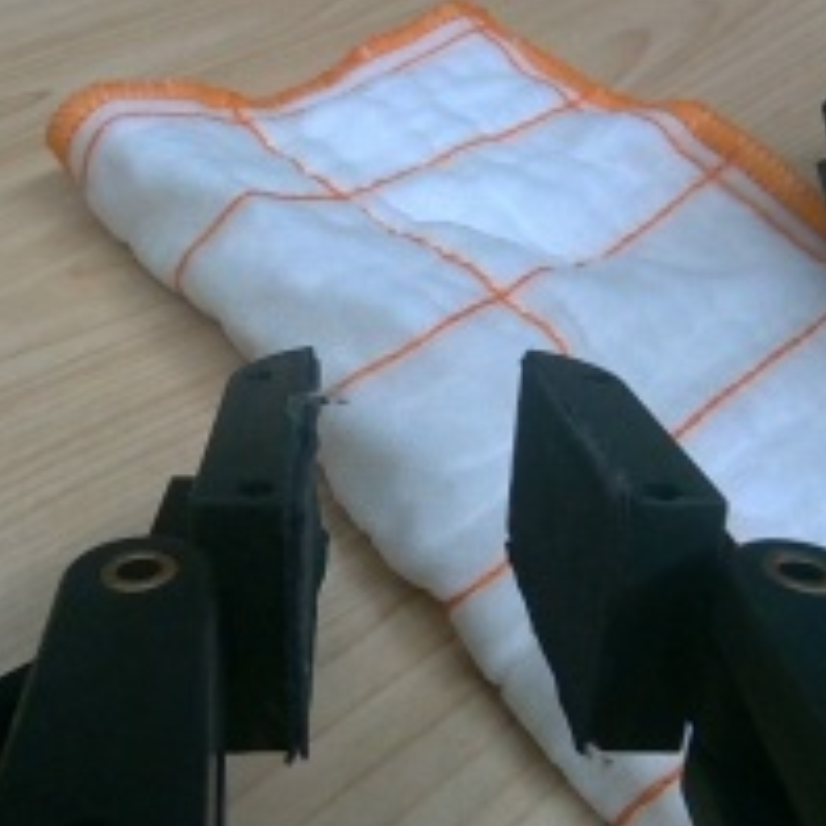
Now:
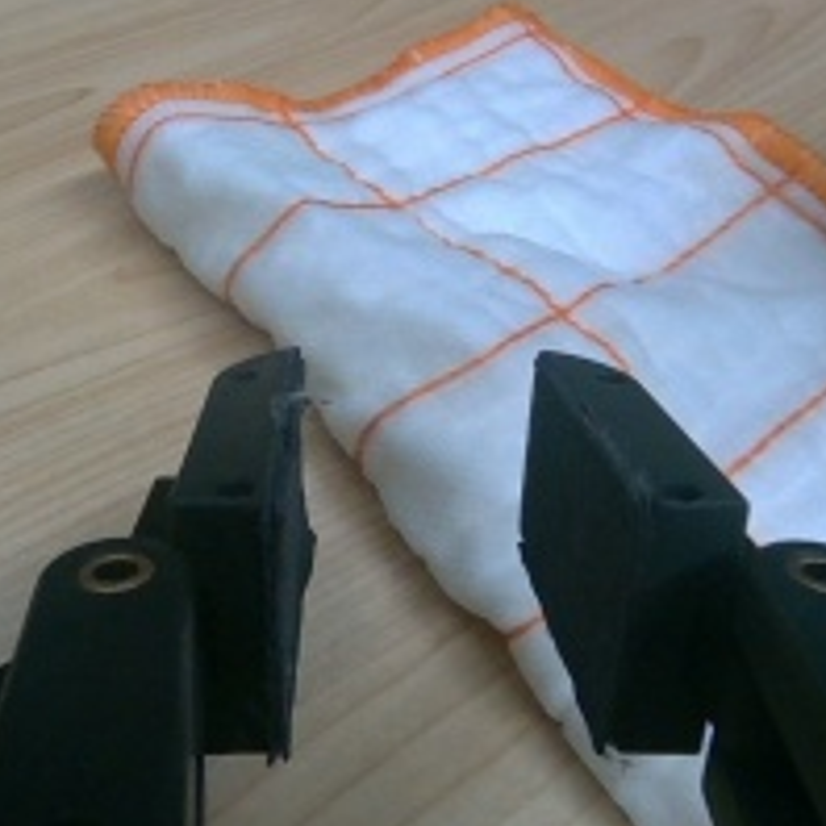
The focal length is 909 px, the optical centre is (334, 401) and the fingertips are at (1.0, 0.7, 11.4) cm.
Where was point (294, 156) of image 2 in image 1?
[242, 151]
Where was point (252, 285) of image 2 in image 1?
[200, 275]
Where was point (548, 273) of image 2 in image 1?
[489, 258]
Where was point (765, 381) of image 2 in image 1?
[701, 357]
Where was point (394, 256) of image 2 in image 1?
[337, 244]
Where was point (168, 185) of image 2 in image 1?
[120, 181]
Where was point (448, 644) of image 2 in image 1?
[392, 617]
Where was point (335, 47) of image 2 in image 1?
[289, 46]
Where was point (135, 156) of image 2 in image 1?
[87, 154]
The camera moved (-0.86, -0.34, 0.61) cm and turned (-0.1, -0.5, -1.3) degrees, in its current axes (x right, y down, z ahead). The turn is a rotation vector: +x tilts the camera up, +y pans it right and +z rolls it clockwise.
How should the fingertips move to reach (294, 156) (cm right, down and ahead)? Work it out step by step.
In image 1: (242, 151)
Lens distortion: small
With the camera's turn undone = (242, 151) rotated by (0.1, 0.5, 1.3) degrees = (256, 148)
Parallax in x = 256 − 294 = -38 px
Pixels from centre = 256 − 334 = -78 px
Depth = (focal length × move right − pixels from centre × move ahead) / parallax = (909 × (-0.86) − (-78) × 0.61) / (-38) = (-781.74 − (-47.58)) / (-38) = -734.16 / (-38) = 19.3 cm
Right of the camera = (x − centre x) × depth / focal length = (294 − 334) × 19.3 / 909 = -0.8 cm
Down from the camera = (y − centre y) × depth / focal length = (156 − 401) × 19.3 / 909 = -5.2 cm
Offset = (right, down, depth) − fingertips = (-0.8, -5.2, 19.3) − (1.0, 0.7, 11.4) = (-1.8, -5.9, 7.9) cm
Would the fingertips close on that exact spot? no
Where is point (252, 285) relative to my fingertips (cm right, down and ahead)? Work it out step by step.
In image 1: (200, 275)
Lens distortion: small
With the camera's turn undone = (200, 275) rotated by (0.1, 0.5, 1.3) degrees = (211, 271)
Parallax in x = 211 − 252 = -41 px
Pixels from centre = 211 − 334 = -123 px
Depth = (focal length × move right − pixels from centre × move ahead) / parallax = (909 × (-0.86) − (-123) × 0.61) / (-41) = (-781.74 − (-75.03)) / (-41) = -706.71 / (-41) = 17.2 cm
Right of the camera = (x − centre x) × depth / focal length = (252 − 334) × 17.2 / 909 = -1.6 cm
Down from the camera = (y − centre y) × depth / focal length = (285 − 401) × 17.2 / 909 = -2.2 cm
Offset = (right, down, depth) − fingertips = (-1.6, -2.2, 17.2) − (1.0, 0.7, 11.4) = (-2.6, -2.9, 5.8) cm
Would the fingertips close on that exact spot? no
